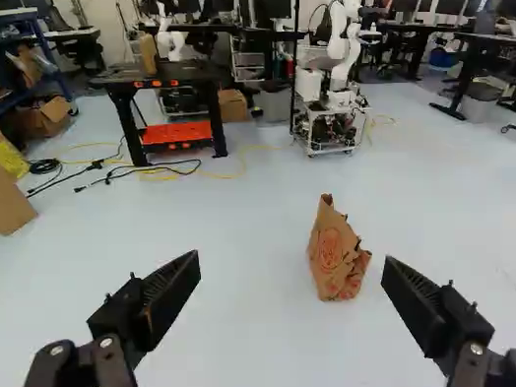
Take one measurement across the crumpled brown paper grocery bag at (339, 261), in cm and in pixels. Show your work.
Real size ~ 40.1 cm
Endpoints: (339, 212), (339, 300)
Size in the image = 300 - 212 = 88 px
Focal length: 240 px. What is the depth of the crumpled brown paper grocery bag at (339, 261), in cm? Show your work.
Depth = focal length * real size / size in the image = 240 * 40.1 / 88 = 109.4 cm
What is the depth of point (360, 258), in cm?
94.0
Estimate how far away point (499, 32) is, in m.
3.06
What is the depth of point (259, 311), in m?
1.03
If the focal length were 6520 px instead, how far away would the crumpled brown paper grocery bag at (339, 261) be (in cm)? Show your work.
Depth = focal length * real size / size in the image = 6520 * 40.1 / 88 = 2971.0 cm
